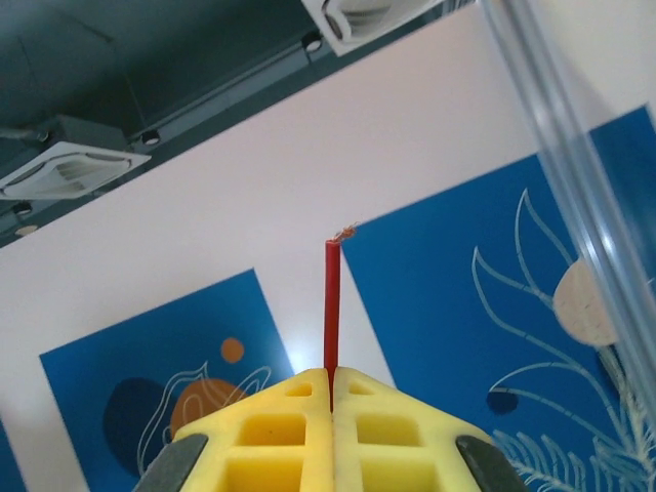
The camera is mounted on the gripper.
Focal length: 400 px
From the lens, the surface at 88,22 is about 2786 millimeters away.
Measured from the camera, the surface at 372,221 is 503 millimeters away.
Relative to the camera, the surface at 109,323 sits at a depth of 615 millimeters.
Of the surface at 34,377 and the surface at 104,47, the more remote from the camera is the surface at 104,47.
